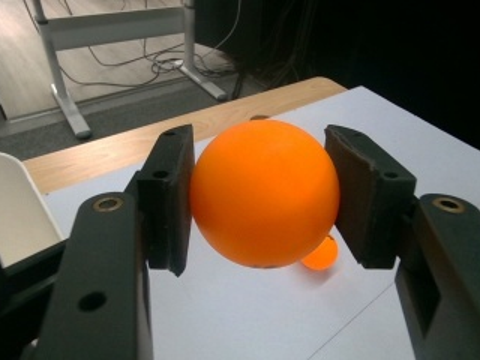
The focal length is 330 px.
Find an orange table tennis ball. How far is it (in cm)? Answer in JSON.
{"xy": [318, 260], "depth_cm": 31.3}
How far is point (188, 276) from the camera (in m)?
0.314
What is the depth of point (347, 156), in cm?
9.7
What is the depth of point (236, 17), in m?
1.850
